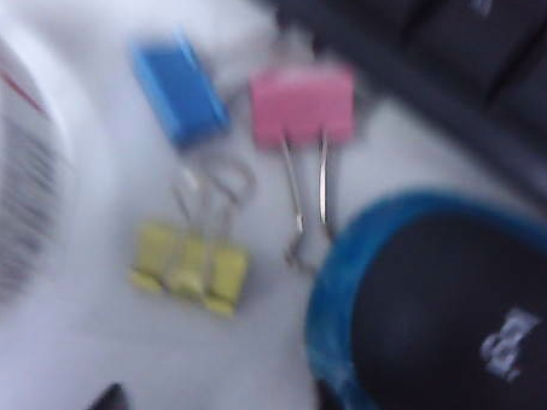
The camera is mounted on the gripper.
1. Which is the far one, the small pale-yellow binder clip at (x=192, y=263) or the spot at (x=435, y=287)?
the small pale-yellow binder clip at (x=192, y=263)
2. Could you estimate how far the spot at (x=100, y=10) is from the camera in cm? A rough figure will do.
14 centimetres
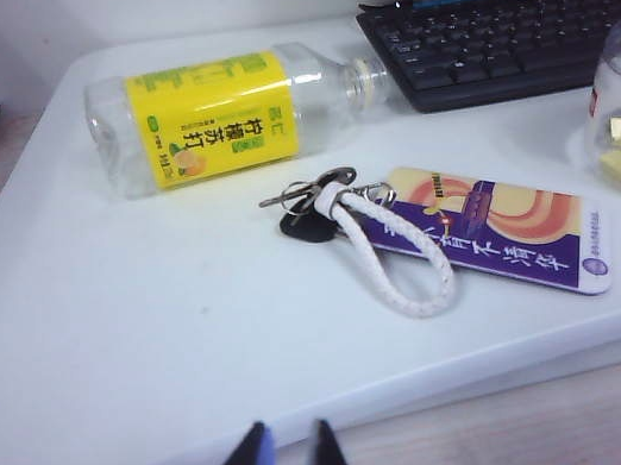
3. Which is the far one, the spot at (x=493, y=89) or the yellow-labelled bottle at (x=205, y=118)?
the spot at (x=493, y=89)
4. Could you estimate how far the spot at (x=484, y=56) is from the camera in cm? A rough figure will do.
38 centimetres
